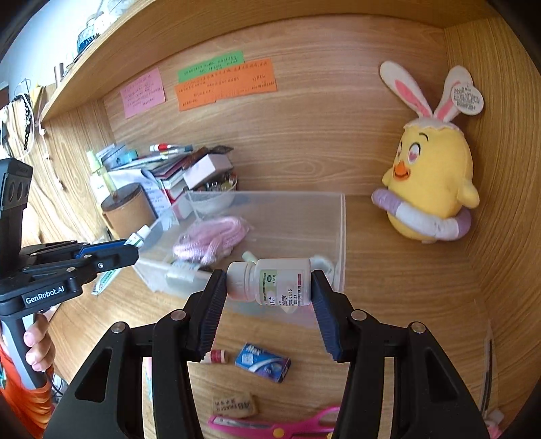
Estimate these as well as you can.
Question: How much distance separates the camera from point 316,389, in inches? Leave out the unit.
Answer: 5.7

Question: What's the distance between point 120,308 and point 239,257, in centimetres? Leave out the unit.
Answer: 21.4

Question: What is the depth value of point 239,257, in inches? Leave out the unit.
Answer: 12.1

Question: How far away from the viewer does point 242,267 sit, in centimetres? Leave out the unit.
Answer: 12.0

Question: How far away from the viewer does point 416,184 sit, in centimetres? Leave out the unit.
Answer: 20.8

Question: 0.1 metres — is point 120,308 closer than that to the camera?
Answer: no

